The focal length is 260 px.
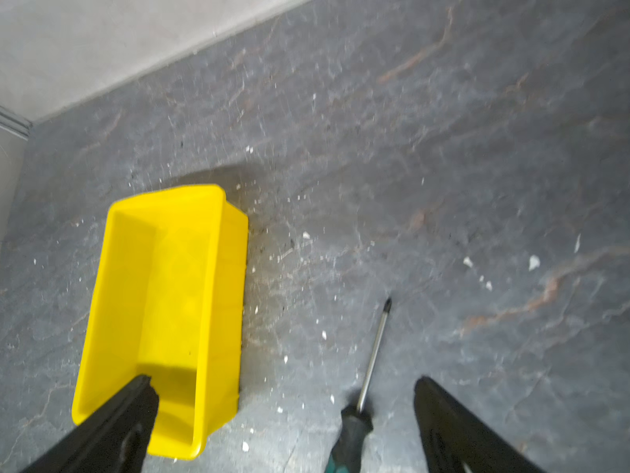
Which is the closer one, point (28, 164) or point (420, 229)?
point (420, 229)

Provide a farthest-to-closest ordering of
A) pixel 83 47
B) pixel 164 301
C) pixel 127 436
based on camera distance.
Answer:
pixel 83 47 > pixel 164 301 > pixel 127 436

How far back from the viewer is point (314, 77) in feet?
1.189

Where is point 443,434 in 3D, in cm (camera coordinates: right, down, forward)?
(3.7, 5.4, 8.1)

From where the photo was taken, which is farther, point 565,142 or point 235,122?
point 235,122

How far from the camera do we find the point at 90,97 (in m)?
0.524

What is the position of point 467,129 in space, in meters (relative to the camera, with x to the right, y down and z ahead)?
(0.157, -0.104, 0.290)

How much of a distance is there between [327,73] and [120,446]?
0.393 metres

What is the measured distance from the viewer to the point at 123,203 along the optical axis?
1.032ft

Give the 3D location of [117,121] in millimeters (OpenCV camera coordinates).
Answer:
(-380, -205, 475)

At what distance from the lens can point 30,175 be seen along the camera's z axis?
1.759 ft

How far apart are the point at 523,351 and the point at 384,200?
0.171 metres

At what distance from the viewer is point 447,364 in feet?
0.819

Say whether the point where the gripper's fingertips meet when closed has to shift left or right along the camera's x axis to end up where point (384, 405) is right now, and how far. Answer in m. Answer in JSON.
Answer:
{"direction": "right", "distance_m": 0.072}

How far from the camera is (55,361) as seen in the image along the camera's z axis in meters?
0.395

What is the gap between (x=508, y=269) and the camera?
0.831ft

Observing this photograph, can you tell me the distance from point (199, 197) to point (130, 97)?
36.4cm

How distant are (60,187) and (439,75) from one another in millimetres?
680

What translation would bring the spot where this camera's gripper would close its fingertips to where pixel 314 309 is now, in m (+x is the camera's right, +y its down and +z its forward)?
(0.006, 0.024, 0.199)

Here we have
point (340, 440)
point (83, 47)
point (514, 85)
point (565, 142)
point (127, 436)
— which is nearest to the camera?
point (127, 436)

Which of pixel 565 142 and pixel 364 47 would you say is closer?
pixel 565 142

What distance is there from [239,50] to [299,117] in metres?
0.175

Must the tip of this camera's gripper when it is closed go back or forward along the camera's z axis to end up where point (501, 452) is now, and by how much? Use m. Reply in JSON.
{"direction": "back", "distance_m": 0.029}

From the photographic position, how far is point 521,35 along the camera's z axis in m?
0.296

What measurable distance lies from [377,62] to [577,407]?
366 mm

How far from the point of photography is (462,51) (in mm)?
310

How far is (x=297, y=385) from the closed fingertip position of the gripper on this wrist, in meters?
0.211
